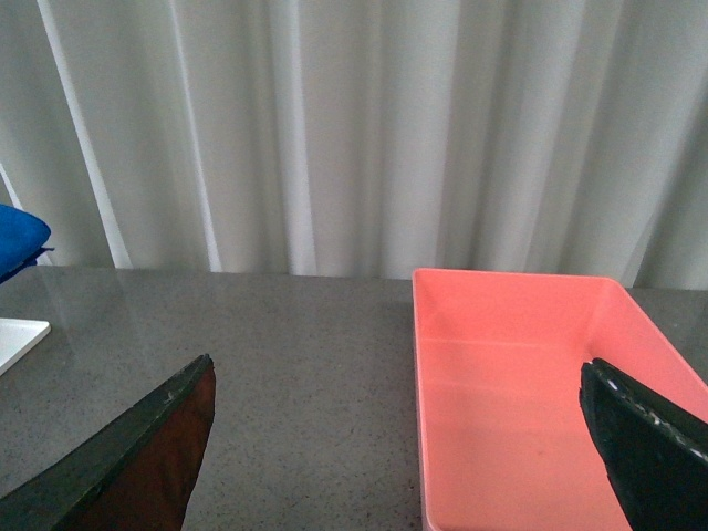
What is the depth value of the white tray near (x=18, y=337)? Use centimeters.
58.4

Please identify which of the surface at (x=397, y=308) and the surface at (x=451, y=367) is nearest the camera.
surface at (x=451, y=367)

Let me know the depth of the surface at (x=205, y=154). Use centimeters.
64.7

